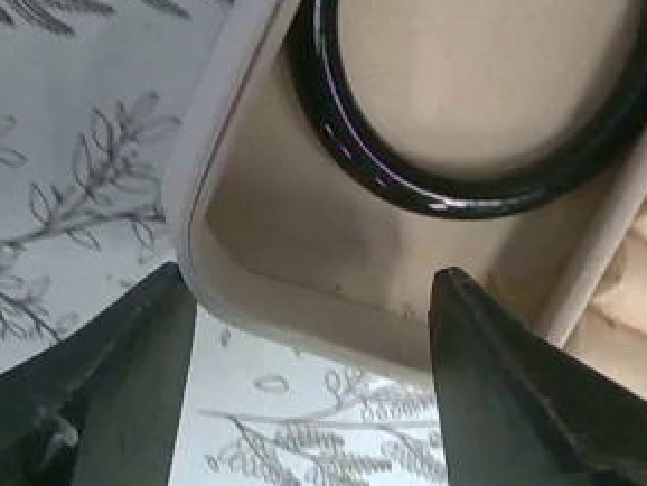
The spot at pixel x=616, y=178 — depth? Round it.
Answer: Around 7 inches.
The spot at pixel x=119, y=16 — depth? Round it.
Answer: Around 6 inches.
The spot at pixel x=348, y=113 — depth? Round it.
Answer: Around 6 inches.
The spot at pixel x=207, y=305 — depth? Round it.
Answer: Around 6 inches.
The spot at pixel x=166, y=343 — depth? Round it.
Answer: Around 5 inches.
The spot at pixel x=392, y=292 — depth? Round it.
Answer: Around 7 inches.
